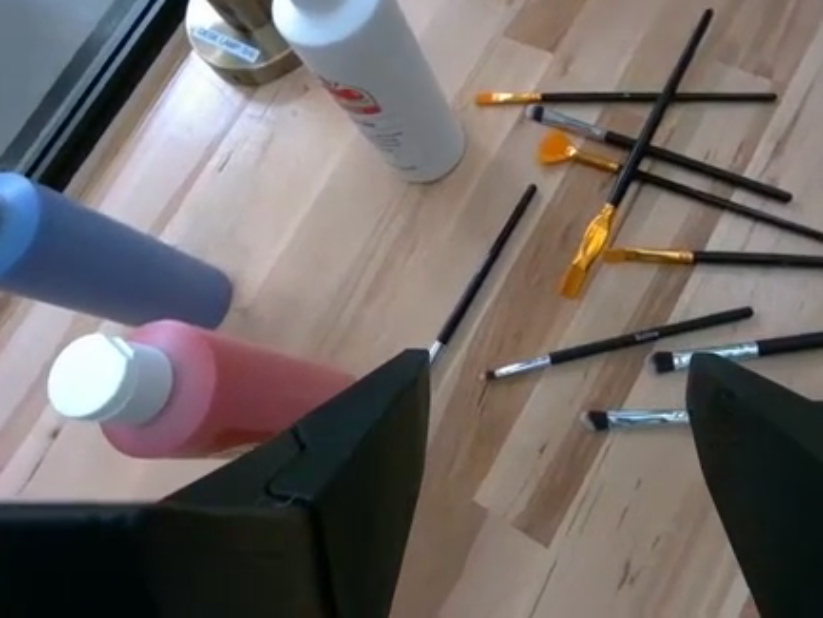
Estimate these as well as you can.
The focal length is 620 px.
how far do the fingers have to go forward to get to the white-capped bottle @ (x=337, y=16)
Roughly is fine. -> 7 inches
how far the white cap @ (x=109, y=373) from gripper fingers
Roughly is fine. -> 6 inches
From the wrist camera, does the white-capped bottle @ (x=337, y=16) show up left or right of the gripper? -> left
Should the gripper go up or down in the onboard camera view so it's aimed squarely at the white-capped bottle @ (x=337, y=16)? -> up
